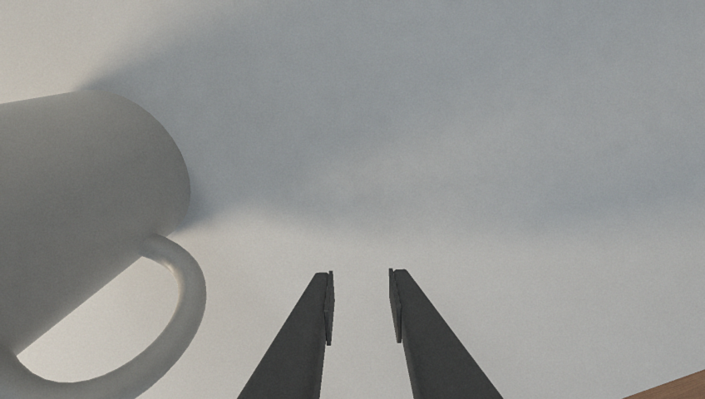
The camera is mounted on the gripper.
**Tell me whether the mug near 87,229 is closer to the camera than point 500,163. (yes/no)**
Yes.

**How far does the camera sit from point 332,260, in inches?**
Around 6.5 inches.

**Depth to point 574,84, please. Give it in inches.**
Around 4.8 inches.

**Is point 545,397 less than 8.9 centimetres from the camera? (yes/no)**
No.

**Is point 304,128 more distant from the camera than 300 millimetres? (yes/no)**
No.

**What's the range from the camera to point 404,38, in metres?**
Around 0.124 metres.

